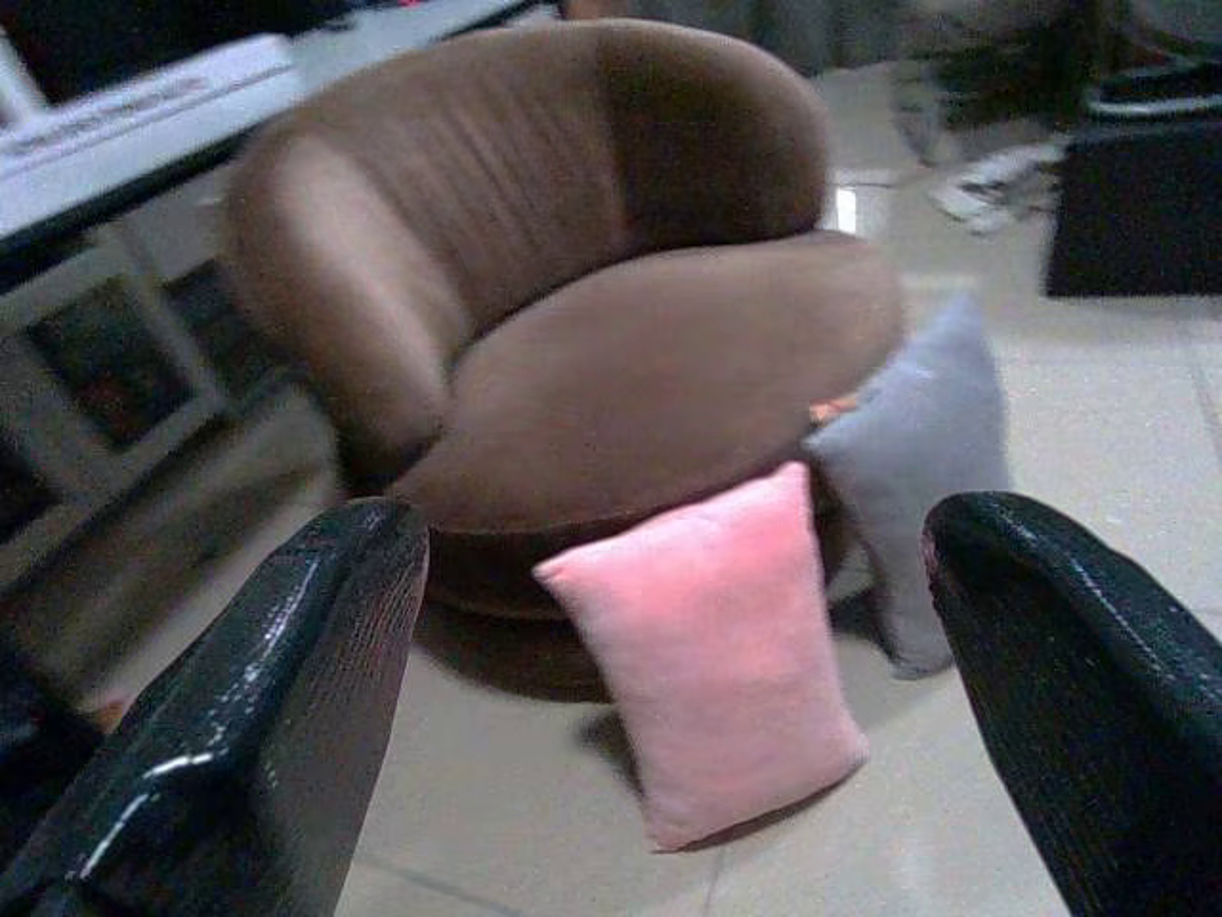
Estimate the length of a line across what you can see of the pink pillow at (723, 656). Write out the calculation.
Physical size ≈ 32.4 cm
Endpoints: (667, 512), (782, 805)
Apparent size = sqrt((782 - 667)^2 + (805 - 512)^2) = 315 px
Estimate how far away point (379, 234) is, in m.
0.96
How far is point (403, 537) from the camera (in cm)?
9.3
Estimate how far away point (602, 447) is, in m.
0.81
